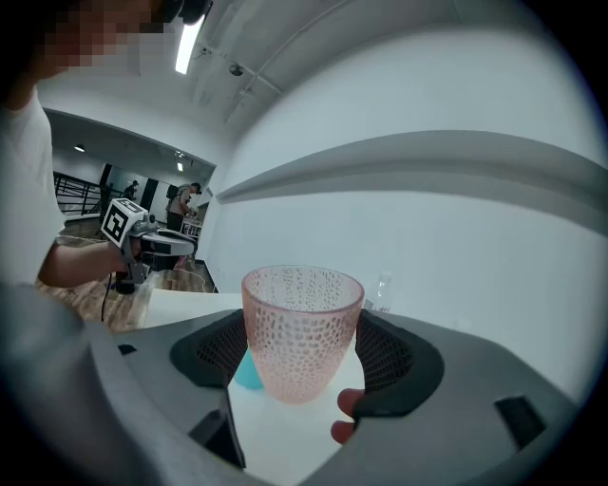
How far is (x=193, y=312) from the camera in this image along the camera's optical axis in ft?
0.930

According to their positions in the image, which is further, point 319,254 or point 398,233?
point 319,254

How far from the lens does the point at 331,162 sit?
70.3cm

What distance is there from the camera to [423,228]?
422mm

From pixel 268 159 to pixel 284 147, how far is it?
19.2 centimetres

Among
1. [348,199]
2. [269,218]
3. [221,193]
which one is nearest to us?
[348,199]

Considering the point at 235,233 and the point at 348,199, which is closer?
the point at 348,199

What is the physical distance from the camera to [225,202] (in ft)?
7.084

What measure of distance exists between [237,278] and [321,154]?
1.292m

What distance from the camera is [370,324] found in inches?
2.75

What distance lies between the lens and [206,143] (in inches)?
79.17

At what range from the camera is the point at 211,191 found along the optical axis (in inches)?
88.81

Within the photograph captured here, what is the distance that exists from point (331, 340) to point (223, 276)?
1.842 metres

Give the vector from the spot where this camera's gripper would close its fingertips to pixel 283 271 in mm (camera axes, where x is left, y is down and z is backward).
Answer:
(9, -29, 0)

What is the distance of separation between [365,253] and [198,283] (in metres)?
2.149

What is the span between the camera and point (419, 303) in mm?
383

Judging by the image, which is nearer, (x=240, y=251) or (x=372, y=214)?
(x=372, y=214)

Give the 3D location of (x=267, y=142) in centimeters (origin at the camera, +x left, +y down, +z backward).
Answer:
(34.7, -91.3, -115.3)

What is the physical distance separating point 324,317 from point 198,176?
5.612 meters

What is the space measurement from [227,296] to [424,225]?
0.731m

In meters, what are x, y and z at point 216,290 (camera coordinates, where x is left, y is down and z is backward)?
(1.191, 0.674, -1.683)

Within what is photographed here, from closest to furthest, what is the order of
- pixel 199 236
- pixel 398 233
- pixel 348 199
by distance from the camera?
1. pixel 398 233
2. pixel 348 199
3. pixel 199 236

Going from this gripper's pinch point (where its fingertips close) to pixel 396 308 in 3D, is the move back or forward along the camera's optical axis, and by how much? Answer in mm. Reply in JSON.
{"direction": "forward", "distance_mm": 322}

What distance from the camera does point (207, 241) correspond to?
2318 mm

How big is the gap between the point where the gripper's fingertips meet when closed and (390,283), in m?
0.306

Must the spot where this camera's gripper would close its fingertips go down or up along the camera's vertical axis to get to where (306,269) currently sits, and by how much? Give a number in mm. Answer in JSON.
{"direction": "up", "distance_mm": 31}

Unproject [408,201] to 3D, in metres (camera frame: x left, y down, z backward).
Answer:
(-0.402, -0.152, -0.469)
